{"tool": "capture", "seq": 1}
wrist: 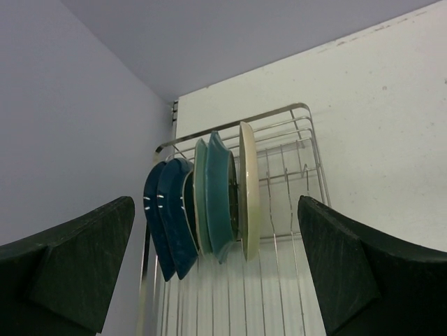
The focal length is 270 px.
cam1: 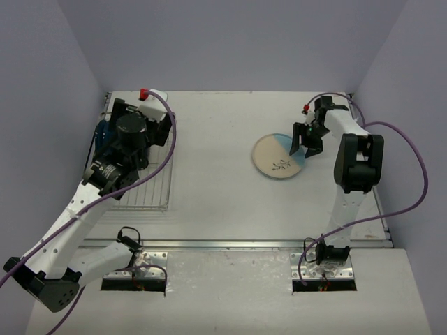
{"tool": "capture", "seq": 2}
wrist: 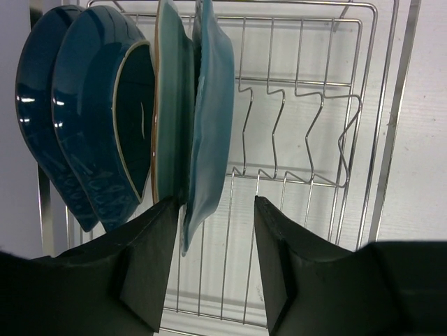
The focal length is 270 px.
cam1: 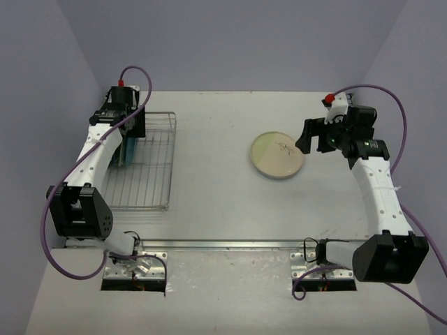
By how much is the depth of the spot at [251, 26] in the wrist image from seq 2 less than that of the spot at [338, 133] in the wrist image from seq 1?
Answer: 19.4 centimeters
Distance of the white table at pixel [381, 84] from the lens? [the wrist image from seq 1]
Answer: 49.3 centimeters
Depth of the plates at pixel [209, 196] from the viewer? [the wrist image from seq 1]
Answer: 33.4 centimeters
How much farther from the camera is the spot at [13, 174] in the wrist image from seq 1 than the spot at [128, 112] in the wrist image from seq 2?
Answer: 14.2 centimeters
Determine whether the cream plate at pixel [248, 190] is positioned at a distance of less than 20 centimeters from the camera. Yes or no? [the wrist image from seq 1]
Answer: No
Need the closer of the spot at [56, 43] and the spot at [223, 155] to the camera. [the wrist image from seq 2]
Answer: The spot at [223, 155]
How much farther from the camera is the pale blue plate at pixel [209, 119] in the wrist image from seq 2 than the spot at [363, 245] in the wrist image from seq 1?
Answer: 5.4 centimeters
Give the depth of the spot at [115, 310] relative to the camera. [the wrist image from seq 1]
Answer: 47.5 centimeters
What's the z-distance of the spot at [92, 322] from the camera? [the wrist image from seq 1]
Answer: 10.6 centimeters
